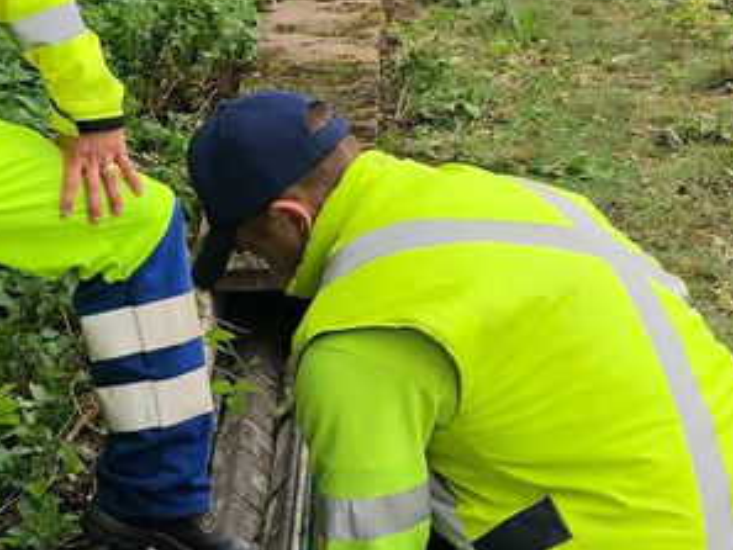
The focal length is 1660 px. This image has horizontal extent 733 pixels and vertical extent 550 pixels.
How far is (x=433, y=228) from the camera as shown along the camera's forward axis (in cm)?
262

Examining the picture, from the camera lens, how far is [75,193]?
3570mm

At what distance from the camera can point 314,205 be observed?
9.14 ft

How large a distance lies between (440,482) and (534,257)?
0.46m

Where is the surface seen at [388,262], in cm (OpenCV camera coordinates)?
(4, -2, 261)

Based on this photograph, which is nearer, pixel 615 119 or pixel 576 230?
pixel 576 230

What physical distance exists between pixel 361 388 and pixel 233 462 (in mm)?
2031

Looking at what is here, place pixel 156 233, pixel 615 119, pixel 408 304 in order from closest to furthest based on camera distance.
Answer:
pixel 408 304
pixel 156 233
pixel 615 119

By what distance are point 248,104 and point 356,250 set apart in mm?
341

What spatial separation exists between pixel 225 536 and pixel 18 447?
80cm

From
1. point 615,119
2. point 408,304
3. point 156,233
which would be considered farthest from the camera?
point 615,119

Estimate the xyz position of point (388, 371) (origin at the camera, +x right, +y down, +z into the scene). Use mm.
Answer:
(35, 148, 2589)

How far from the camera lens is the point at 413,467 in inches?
104

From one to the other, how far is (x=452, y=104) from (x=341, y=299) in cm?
501

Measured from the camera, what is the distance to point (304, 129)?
108 inches

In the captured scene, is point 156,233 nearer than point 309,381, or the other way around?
point 309,381

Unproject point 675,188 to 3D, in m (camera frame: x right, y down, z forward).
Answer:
(1.29, -0.36, 6.87)

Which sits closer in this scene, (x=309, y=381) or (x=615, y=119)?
(x=309, y=381)

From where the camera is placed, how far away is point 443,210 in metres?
2.65

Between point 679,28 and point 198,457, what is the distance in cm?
564

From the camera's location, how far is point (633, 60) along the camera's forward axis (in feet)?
27.5

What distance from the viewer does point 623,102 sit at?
25.6ft

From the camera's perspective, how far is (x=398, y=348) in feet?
8.49
